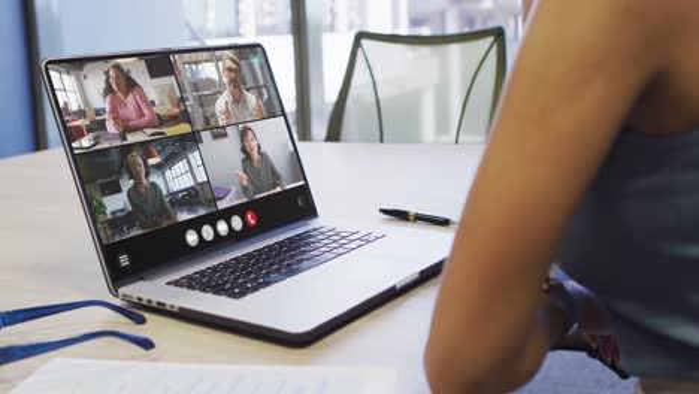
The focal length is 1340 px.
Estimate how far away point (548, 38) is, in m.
0.970
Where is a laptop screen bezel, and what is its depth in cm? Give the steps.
Position in the image: (171, 229)
Edges: (51, 106), (317, 214)
Size in pixels = √((317 - 51)² + (214 - 106)²) = 287 px
Physical size ≈ 29.5 cm
Distance = focal length × physical size / size in pixels = 1340 × 29.5 / 287 = 137.7 cm
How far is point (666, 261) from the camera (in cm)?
103.5
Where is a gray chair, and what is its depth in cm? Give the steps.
Position in the image: (420, 88)
Edges: (333, 106), (505, 69)
Size in pixels = √((505 - 333)² + (106 - 69)²) = 176 px
Physical size ≈ 36.1 cm
Distance = focal length × physical size / size in pixels = 1340 × 36.1 / 176 = 274.9 cm
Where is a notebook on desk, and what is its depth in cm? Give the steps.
Position in the image: (232, 233)
Edges: (44, 63), (366, 311)
Size in pixels = √((366 - 44)² + (311 - 63)²) = 406 px
Physical size ≈ 43.9 cm
Distance = focal length × physical size / size in pixels = 1340 × 43.9 / 406 = 144.9 cm
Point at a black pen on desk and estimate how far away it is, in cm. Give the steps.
Position in the image: (415, 217)
Edges: (380, 211), (454, 223)
Size in pixels = √((454 - 380)² + (223 - 211)²) = 75 px
Physical size ≈ 9.5 cm
Distance = focal length × physical size / size in pixels = 1340 × 9.5 / 75 = 169.7 cm
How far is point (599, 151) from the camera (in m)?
0.983
